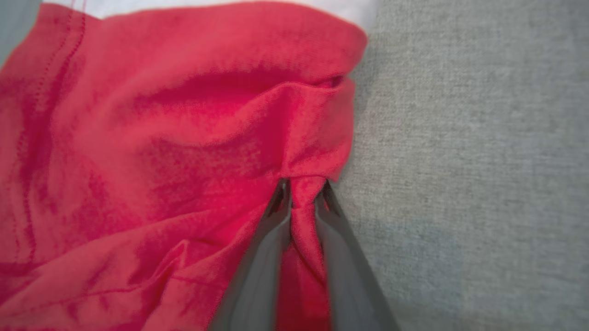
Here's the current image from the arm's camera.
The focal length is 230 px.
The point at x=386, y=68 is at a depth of 100mm.
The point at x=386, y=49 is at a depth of 102mm.
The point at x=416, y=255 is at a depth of 86mm.
